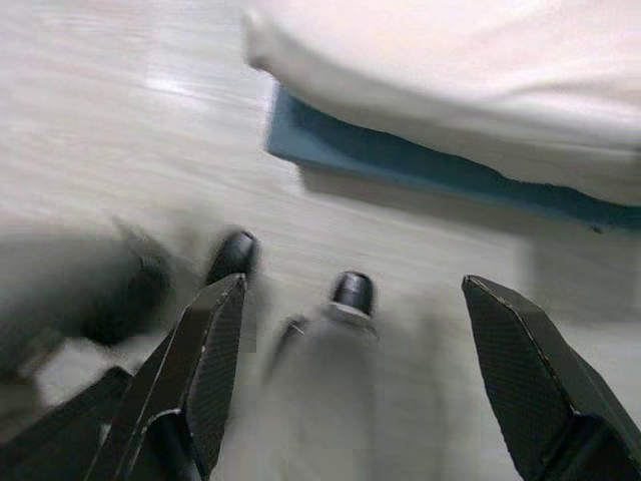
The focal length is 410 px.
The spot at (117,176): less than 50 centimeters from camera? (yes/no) No
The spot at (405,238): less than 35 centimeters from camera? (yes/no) No
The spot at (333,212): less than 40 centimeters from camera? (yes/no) No
